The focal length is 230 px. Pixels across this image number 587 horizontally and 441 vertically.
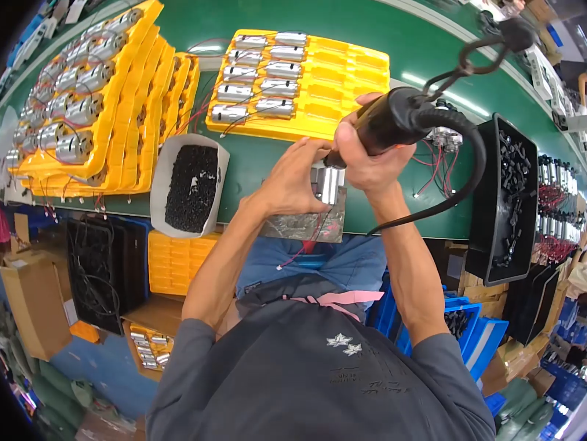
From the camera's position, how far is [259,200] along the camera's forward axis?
0.312 meters

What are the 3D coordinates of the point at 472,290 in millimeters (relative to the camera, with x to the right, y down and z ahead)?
(796, 320, 736)

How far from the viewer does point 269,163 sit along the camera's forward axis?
15.28 inches

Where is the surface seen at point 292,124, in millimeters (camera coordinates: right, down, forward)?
(-3, -161, 355)

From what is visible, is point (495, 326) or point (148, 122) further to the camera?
point (495, 326)

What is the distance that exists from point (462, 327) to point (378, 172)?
33.26 inches

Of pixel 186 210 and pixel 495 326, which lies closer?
pixel 186 210

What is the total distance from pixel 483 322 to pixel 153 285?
1.436 metres

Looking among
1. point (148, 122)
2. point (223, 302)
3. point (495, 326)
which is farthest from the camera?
point (495, 326)

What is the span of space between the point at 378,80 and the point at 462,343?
939 millimetres

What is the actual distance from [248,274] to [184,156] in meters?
0.308

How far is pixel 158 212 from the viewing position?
32.0 centimetres

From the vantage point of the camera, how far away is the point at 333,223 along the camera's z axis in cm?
38.5

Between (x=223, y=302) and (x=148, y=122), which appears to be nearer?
(x=148, y=122)

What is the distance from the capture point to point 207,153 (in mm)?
347

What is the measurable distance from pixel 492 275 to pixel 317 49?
0.731 meters

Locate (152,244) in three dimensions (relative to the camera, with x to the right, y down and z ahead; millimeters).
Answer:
(-530, 90, 719)

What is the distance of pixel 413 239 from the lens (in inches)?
9.72

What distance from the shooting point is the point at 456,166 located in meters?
0.403

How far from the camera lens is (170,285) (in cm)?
76.3

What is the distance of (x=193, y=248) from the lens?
0.772 meters

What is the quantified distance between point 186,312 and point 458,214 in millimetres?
595

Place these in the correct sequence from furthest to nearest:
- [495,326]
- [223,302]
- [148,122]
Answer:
[495,326] → [223,302] → [148,122]
